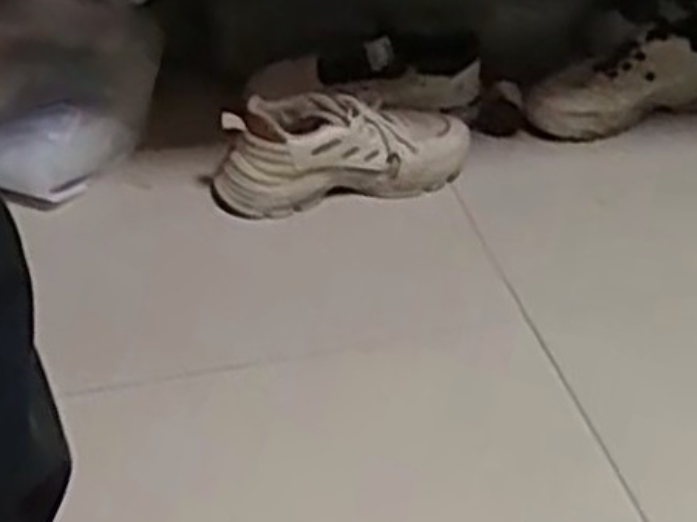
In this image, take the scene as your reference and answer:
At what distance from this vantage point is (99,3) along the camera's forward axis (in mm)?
1192

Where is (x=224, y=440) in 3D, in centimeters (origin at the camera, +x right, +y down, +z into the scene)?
(-12.2, 17.8, 106.8)

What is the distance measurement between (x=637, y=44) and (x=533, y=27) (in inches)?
5.22

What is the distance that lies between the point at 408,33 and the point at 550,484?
57.7 centimetres

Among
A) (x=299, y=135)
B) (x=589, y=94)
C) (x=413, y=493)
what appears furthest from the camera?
(x=589, y=94)

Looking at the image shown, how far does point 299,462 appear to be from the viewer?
105.6 cm

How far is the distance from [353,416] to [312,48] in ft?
1.554

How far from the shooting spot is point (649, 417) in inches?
52.42

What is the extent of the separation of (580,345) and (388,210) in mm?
348

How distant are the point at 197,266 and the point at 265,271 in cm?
7.2

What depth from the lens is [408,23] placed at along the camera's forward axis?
128.6cm

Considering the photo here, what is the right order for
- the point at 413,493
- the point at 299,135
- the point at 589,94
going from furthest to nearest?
the point at 589,94
the point at 299,135
the point at 413,493

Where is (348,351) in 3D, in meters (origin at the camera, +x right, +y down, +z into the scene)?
(0.000, 0.086, 1.031)

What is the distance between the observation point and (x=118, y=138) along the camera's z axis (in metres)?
1.236

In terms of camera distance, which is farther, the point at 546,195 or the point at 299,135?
the point at 546,195

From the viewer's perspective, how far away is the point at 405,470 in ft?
3.349

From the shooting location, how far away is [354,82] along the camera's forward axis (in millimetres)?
1269

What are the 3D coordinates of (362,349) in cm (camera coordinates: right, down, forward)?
(1.3, 8.4, 102.4)

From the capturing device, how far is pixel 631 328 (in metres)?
1.318

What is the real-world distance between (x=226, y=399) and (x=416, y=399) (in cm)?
19.2

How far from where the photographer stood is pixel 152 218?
117.1 centimetres

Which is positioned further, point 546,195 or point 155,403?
point 546,195

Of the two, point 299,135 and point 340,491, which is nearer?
point 340,491
